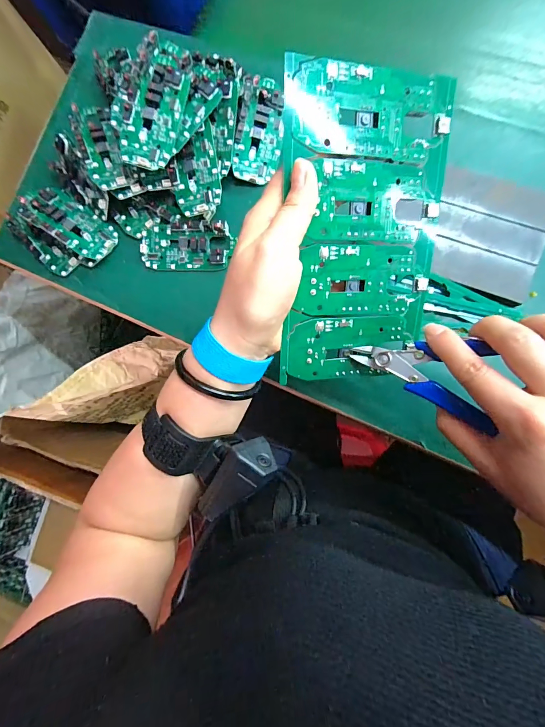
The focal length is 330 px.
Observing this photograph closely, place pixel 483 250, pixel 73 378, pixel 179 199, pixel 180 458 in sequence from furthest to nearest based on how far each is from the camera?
1. pixel 73 378
2. pixel 179 199
3. pixel 483 250
4. pixel 180 458

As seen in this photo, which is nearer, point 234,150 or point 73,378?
point 234,150

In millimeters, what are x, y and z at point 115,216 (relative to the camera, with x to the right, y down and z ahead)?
(-162, -151, 341)

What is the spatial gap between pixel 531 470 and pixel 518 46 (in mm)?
396

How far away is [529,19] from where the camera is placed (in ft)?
1.024

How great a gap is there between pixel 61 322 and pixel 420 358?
2.210 feet

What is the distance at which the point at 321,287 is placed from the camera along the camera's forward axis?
221mm

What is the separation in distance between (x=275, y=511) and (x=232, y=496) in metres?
0.143

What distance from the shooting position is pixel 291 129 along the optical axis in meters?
0.190

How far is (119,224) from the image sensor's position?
1.120 feet

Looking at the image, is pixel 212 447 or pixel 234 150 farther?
pixel 234 150

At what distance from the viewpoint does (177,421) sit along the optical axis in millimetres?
227

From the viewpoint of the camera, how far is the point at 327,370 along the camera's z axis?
0.245 meters

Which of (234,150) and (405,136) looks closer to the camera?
(405,136)

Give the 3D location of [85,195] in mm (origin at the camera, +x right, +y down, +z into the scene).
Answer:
(-195, -175, 345)

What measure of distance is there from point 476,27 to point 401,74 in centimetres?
24.0

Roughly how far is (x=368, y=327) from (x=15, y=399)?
2.048 ft

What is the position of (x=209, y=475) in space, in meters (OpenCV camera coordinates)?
(-0.046, 0.081, 0.242)

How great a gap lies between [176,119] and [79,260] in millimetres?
167

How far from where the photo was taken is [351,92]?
0.626 ft

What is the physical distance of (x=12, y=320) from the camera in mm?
550

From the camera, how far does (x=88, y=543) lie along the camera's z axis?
9.20 inches

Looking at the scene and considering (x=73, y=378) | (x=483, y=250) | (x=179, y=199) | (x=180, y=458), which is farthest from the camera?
(x=73, y=378)
